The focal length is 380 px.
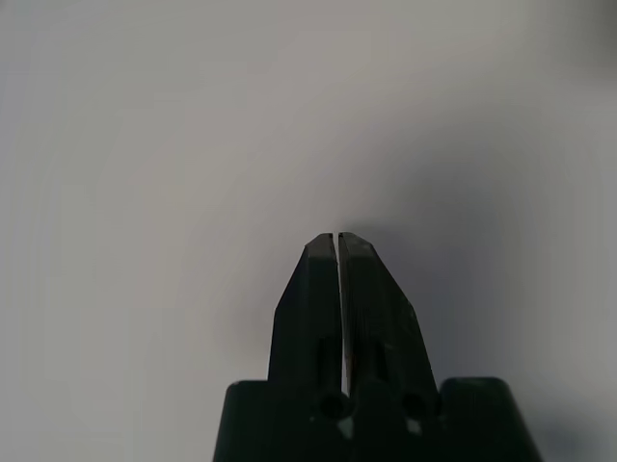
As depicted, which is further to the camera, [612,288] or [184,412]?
[184,412]

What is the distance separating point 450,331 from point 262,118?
0.114 m

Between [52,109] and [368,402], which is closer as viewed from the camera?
[368,402]

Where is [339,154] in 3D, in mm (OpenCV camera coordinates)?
(12, -30, 147)

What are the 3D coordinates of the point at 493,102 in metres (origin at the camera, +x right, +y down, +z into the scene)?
(0.061, -0.043, 0.125)

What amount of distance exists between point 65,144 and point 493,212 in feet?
0.790

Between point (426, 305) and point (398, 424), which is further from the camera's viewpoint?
point (426, 305)

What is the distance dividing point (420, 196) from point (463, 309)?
0.040m

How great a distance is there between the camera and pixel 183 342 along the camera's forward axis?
16.8 centimetres

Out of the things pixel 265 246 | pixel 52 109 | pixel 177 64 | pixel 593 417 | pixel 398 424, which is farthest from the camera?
pixel 52 109

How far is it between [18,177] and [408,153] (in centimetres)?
25.5

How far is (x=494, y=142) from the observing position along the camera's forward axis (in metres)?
0.123

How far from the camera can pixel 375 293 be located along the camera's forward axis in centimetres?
9.0

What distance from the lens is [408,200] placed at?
0.133 metres

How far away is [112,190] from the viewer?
0.674 ft

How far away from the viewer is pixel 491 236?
12.0 centimetres

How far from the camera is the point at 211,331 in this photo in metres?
0.163

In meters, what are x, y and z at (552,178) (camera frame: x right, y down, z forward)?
(0.074, -0.016, 0.114)

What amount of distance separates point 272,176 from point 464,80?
0.264ft

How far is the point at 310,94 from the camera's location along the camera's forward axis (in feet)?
0.515

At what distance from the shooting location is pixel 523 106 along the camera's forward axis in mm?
120

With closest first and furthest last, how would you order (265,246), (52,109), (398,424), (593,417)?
(398,424), (593,417), (265,246), (52,109)
